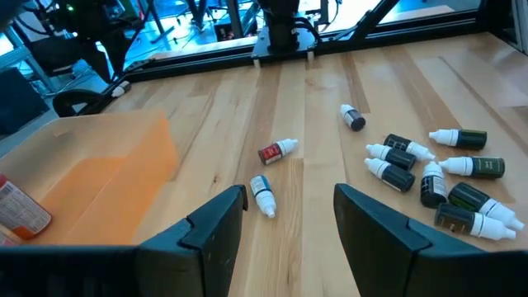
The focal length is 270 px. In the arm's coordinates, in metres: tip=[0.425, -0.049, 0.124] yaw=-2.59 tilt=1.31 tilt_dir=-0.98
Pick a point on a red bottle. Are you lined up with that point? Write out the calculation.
Red bottle: at (25, 218)
Spot straight below the gripper: below the picture
Gap right in the picture ≈ -0.287 m
Gap up in the picture ≈ 0.111 m
Picture right, in the arm's axes = (cos(yaw), sin(yaw)) = (cos(-2.59), sin(-2.59)) = (-0.852, -0.524)
Picture up, in the arm's axes = (-sin(yaw), cos(yaw)) = (0.524, -0.852)
Move = gap right × picture right + gap up × picture up = -0.287 × (-0.852, -0.524) + 0.111 × (0.524, -0.852) = (0.303, 0.056) m
Goal = tip + move = (0.425, -0.049) + (0.303, 0.056) = (0.728, 0.007) m
Length of the move = √(0.303² + 0.056²) = 0.308 m
Lined up (within 0.02 m)? 0.308 ≥ 0.02, so no
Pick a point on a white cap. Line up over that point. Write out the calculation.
White cap: at (457, 165)
Spot straight below the gripper: below the picture
Gap right in the picture ≈ 0.151 m
Gap up in the picture ≈ 0.112 m
Picture right, in the arm's axes = (cos(yaw), sin(yaw)) = (cos(-2.59), sin(-2.59)) = (-0.852, -0.524)
Picture up, in the arm's axes = (-sin(yaw), cos(yaw)) = (0.524, -0.852)
Move = gap right × picture right + gap up × picture up = 0.151 × (-0.852, -0.524) + 0.112 × (0.524, -0.852) = (-0.070, -0.175) m
Goal = tip + move = (0.425, -0.049) + (-0.070, -0.175) = (0.355, -0.224) m
Length of the move = √((-0.070)² + (-0.175)²) = 0.188 m
Lined up before the move (within 0.02 m)? 0.188 ≥ 0.02, so no
